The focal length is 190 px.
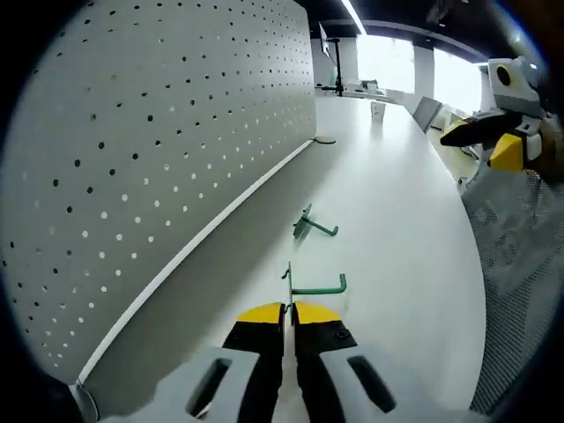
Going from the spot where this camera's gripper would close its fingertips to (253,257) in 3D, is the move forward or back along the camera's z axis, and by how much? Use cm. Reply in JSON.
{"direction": "forward", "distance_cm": 6.6}

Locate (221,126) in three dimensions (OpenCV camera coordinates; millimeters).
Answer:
(-75, -105, 195)

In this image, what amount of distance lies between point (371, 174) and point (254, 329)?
0.310 metres

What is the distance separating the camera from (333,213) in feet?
0.757

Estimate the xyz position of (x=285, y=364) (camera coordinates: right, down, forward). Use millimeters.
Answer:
(1, 112, 107)

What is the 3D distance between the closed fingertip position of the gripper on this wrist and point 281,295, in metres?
0.037

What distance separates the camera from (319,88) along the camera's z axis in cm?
176.8

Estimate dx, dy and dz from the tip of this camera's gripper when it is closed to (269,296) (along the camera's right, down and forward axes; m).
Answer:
(-0.012, 0.022, 0.031)

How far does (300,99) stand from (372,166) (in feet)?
0.667

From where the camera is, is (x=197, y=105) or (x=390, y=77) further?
(x=390, y=77)

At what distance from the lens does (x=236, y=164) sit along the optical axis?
239 mm

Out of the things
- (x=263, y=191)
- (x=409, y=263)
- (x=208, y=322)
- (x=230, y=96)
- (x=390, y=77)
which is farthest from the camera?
(x=390, y=77)

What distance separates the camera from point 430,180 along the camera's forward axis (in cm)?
27.8

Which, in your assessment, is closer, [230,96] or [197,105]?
[197,105]

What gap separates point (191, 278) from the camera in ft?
0.570

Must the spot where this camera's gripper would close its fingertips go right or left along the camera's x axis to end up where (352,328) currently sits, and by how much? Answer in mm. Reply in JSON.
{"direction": "right", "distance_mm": 56}

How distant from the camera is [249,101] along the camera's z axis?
0.723 feet

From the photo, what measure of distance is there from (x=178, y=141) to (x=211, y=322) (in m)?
0.173

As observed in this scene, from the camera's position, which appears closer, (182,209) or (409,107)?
(182,209)

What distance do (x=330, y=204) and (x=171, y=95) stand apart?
0.751 feet

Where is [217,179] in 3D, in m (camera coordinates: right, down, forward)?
(-0.083, -0.044, 0.216)

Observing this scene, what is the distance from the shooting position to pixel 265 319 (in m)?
0.083

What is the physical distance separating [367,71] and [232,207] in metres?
5.687

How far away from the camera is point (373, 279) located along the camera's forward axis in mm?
155

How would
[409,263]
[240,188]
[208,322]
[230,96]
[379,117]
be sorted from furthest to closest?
[379,117], [240,188], [230,96], [409,263], [208,322]

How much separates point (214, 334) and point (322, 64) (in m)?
5.585

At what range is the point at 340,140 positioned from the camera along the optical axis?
447 mm
